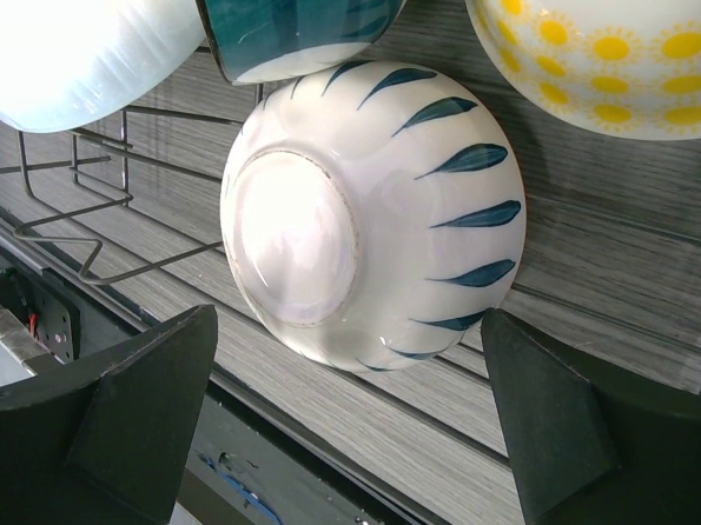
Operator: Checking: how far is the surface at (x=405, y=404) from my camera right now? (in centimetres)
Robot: 22.9 centimetres
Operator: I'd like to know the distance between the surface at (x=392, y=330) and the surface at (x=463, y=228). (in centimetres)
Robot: 3.4 centimetres
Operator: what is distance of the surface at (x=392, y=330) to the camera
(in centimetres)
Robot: 12.7 centimetres
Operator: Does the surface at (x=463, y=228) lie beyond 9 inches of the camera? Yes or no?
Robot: No
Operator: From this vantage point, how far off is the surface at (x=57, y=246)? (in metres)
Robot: 0.422 metres
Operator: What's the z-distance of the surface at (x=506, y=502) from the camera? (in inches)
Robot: 8.3 inches
